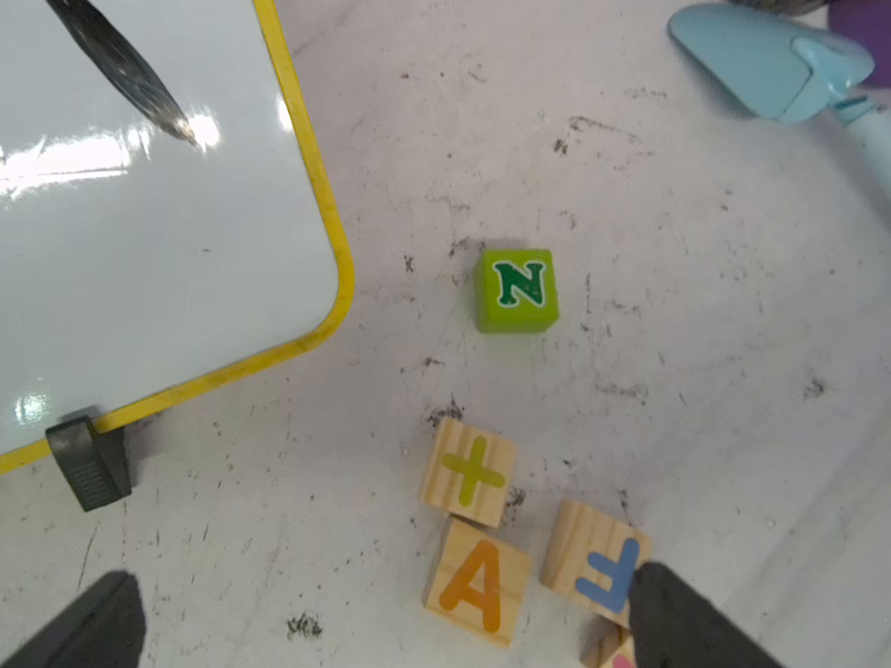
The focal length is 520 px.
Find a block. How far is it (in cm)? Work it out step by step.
Location: (478, 582)
Opposite edges: (435, 569), (523, 596)
Size in pixels = √((523 − 435)² + (596 − 569)²) = 92 px
Real size ≈ 3.1 cm
Depth = focal length × real size ÷ size in pixels = 520 × 3.1 ÷ 92 = 17.5 cm
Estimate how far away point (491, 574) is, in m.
0.180
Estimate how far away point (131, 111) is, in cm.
15.4
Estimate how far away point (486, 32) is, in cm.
27.8
